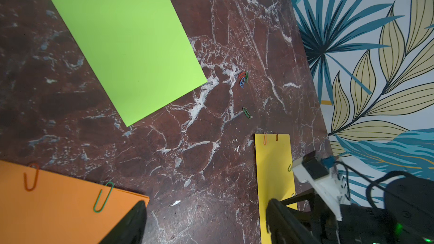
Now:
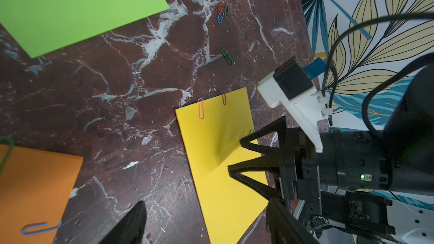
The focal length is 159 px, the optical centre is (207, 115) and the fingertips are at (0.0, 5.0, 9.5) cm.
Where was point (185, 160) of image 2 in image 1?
[212, 200]
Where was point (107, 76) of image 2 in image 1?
[166, 135]
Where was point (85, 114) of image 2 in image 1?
[151, 164]
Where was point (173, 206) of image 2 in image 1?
[202, 240]
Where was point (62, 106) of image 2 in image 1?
[139, 158]
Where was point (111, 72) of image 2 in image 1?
[169, 132]
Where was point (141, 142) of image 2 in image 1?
[183, 185]
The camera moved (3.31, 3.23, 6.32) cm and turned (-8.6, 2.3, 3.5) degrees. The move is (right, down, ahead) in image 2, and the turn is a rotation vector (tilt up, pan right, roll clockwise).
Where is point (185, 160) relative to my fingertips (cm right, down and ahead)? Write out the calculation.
Same point in image 1: (212, 200)
Lens distortion: small
Corrected for the turn = (212, 200) rotated by (8.6, -2.3, -3.5) degrees = (210, 171)
Shift in x = 210 - 185 = 25 px
Pixels from centre = 210 - 207 = 3 px
Depth = (focal length · move right - pixels from centre · move ahead) / shift = (159 · 3.31 - 3 · 6.32) / 25 = (526.29 - 18.96) / 25 = 507.33 / 25 = 20.3 cm
Right of the camera ≈ -2.8 cm
Down from the camera ≈ 5.3 cm
From the fingertips = (right, down, depth) - fingertips = (-2.8, 5.3, 20.3) - (0.0, 5.0, 9.5) = (-2.8, 0.3, 10.8) cm
Between the fingers? no
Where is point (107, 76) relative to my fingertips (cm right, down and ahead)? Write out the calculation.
Same point in image 1: (166, 135)
Lens distortion: small
Corrected for the turn = (166, 135) rotated by (8.6, -2.3, -3.5) degrees = (160, 114)
Shift in x = 160 - 107 = 53 px
Pixels from centre = 160 - 207 = -47 px
Depth = (focal length · move right - pixels from centre · move ahead) / shift = (159 · 3.31 - (-47) · 6.32) / 53 = (526.29 - (-297.04)) / 53 = 823.33 / 53 = 15.5 cm
Right of the camera ≈ -9.7 cm
Down from the camera ≈ -3.6 cm
From the fingertips = (right, down, depth) - fingertips = (-9.7, -3.6, 15.5) - (0.0, 5.0, 9.5) = (-9.7, -8.6, 6.0) cm
Between the fingers? no
